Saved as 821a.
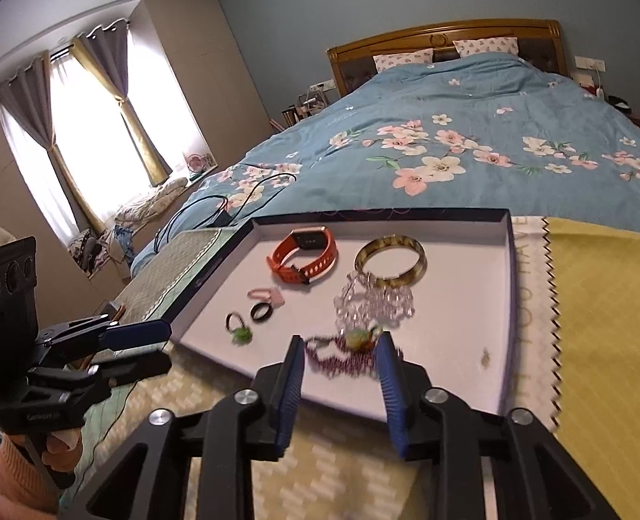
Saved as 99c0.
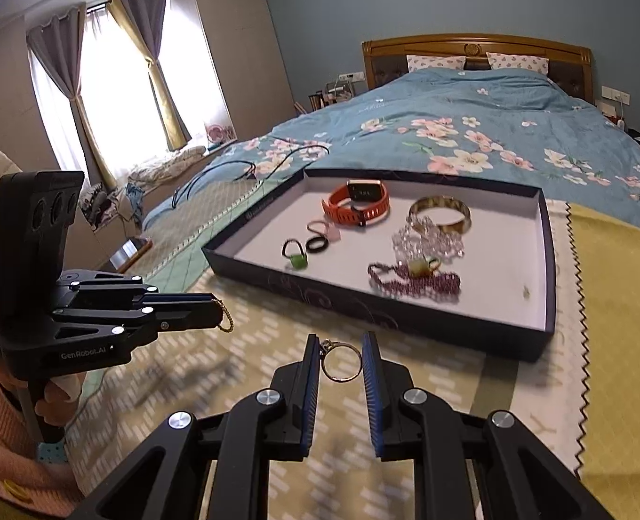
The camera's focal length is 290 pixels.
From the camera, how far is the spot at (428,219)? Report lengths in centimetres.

24.4 cm

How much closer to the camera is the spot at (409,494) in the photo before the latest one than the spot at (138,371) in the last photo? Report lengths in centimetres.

9.6 cm

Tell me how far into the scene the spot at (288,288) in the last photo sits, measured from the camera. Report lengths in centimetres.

22.2 cm

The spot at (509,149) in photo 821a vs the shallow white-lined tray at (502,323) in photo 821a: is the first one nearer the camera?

No

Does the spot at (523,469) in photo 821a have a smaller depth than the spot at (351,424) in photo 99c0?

Yes

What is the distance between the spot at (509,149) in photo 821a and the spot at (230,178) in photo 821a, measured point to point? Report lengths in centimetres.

95.5 cm

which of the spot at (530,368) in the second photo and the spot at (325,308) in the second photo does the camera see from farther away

The spot at (325,308) in the second photo

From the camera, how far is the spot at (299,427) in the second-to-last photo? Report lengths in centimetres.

16.3 cm

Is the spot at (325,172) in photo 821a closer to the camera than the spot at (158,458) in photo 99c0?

No

